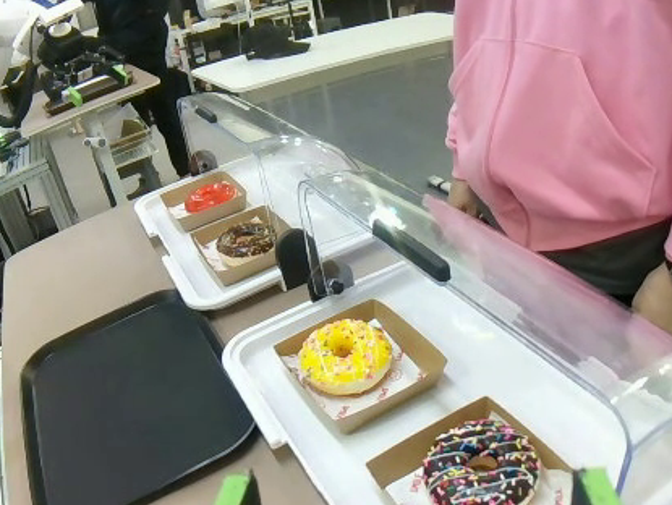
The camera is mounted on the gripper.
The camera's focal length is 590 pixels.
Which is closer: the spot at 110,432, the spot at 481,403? the spot at 481,403
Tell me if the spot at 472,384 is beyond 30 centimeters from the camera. yes
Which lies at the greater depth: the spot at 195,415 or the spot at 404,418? the spot at 195,415
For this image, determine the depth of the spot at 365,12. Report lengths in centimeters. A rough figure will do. 535 centimeters
